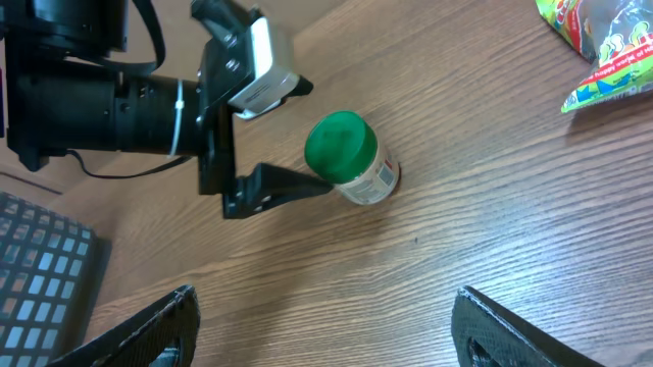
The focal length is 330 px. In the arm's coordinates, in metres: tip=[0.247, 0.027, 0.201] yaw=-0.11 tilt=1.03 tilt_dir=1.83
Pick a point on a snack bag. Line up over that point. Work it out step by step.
Snack bag: at (613, 39)
Going straight down, the gripper lands at: (466, 339)
Gap right in the picture ~ 0.145 m
Gap up in the picture ~ 0.184 m
Picture right, in the arm's axes = (cos(yaw), sin(yaw)) = (cos(-0.11), sin(-0.11)) = (0.994, -0.110)
Picture up, in the arm's axes = (-sin(yaw), cos(yaw)) = (0.110, 0.994)
Move = gap right * picture right + gap up * picture up = 0.145 * (0.994, -0.110) + 0.184 * (0.110, 0.994) = (0.164, 0.167) m
New position = tip + move = (0.247, 0.027) + (0.164, 0.167) = (0.411, 0.194) m
Distance to move = sqrt(0.164**2 + 0.167**2) = 0.234 m
Lined up already (within 0.02 m)? 0.234 >= 0.02, so no
